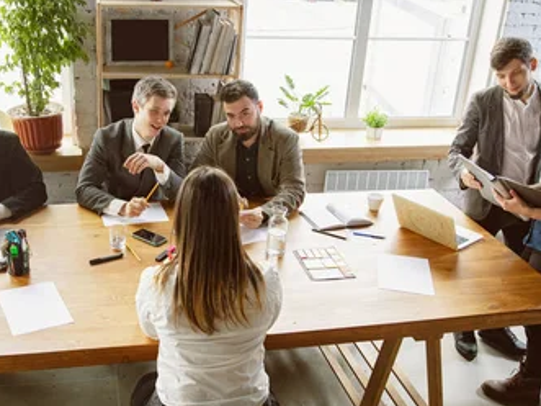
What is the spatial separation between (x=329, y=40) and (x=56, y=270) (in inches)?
118

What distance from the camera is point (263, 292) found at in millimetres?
1697

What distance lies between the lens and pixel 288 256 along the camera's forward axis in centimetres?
247

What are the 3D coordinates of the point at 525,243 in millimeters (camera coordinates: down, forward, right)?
(177, 2906, 1101)

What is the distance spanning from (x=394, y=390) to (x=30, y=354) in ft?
5.50

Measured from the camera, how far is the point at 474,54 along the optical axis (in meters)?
4.82

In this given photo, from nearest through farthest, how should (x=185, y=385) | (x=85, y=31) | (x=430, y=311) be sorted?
(x=185, y=385), (x=430, y=311), (x=85, y=31)

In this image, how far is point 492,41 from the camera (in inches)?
182

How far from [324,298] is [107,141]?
1414mm

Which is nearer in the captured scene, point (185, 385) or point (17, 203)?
point (185, 385)

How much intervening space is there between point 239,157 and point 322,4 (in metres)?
1.87

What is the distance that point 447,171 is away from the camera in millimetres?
4842

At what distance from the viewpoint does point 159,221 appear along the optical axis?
8.77 feet

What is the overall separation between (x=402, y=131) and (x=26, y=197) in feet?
9.87

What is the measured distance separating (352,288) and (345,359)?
897mm

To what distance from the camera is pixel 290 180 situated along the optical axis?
2998 mm

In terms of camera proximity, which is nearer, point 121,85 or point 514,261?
point 514,261

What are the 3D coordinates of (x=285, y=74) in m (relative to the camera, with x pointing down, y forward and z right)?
(-0.90, 4.51, 0.09)

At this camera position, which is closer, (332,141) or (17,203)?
(17,203)

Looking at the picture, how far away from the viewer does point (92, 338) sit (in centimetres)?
187

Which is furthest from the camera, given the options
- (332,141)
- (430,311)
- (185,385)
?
(332,141)

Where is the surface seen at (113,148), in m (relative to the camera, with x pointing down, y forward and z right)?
(-0.27, 3.01, -0.77)

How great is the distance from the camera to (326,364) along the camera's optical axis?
316 centimetres
